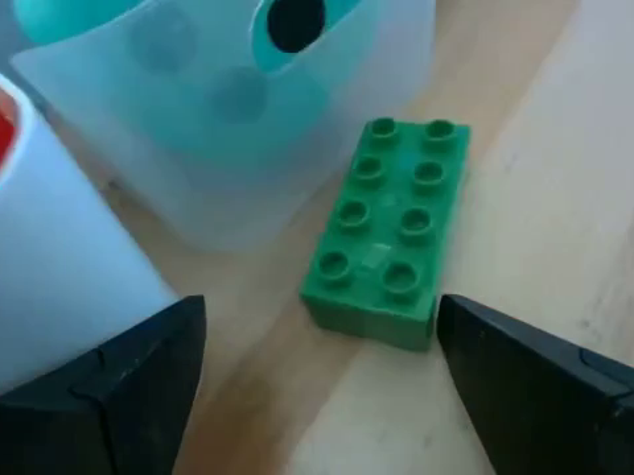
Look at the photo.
Measured from the camera, the green brick located at 386,231 is 110 mm away.
Measured left/right from the fingertips, the green brick located at 386,231 sits 14 mm to the right.
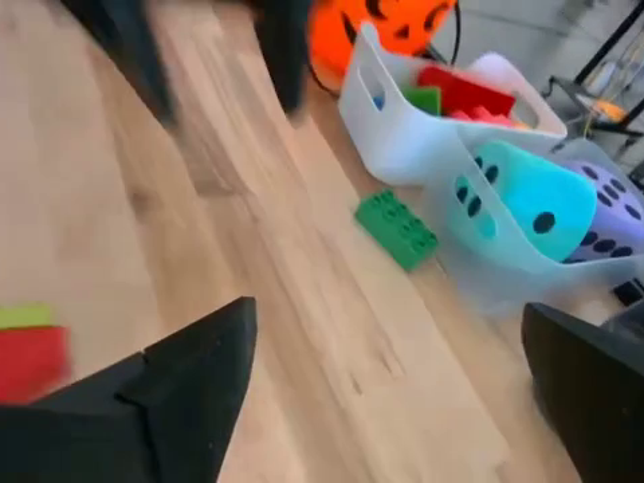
Measured from the camera, the lone green brick located at 395,227 is 333 mm away.
Measured left/right from the fingertips, the lone green brick located at 395,227 sits 23 mm to the right.
